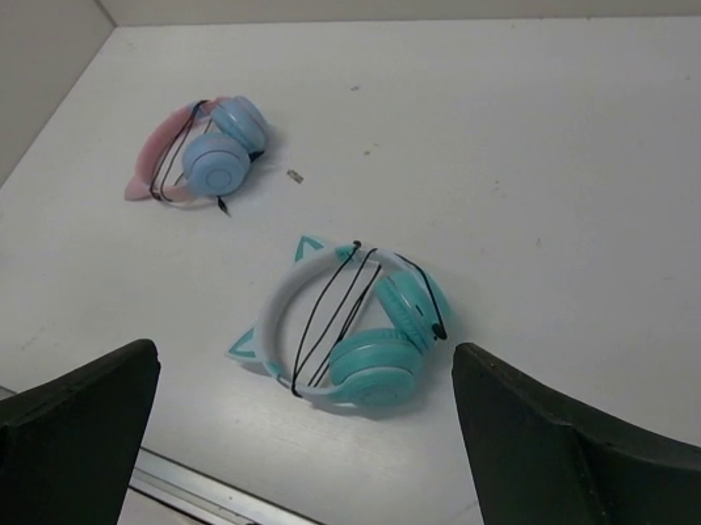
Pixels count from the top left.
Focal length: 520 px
the teal-and-white cat ear seen at column 242, row 352 distance along gripper axis (millimetres): 226
the teal-and-white cat ear seen at column 242, row 352 left or right of hand: left
